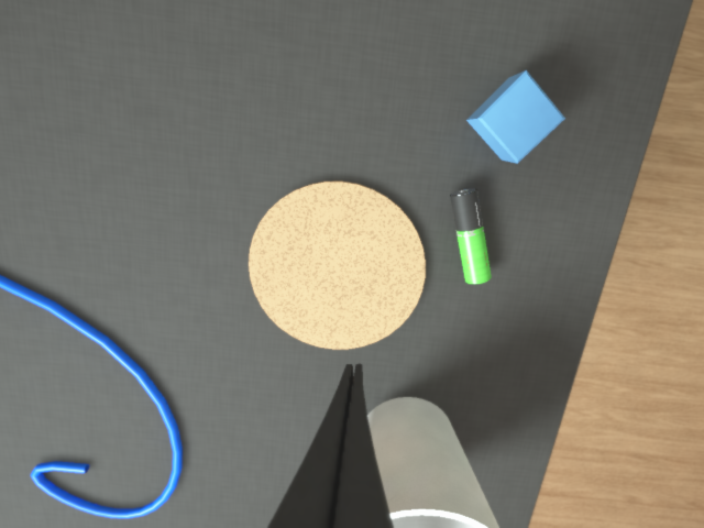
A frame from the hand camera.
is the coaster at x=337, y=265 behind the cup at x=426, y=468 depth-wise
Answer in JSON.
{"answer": true}
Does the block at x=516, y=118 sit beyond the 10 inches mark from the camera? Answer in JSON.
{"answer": false}
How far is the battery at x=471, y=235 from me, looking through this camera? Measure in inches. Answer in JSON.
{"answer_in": 8.3}
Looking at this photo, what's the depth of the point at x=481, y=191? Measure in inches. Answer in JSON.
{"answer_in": 8.5}
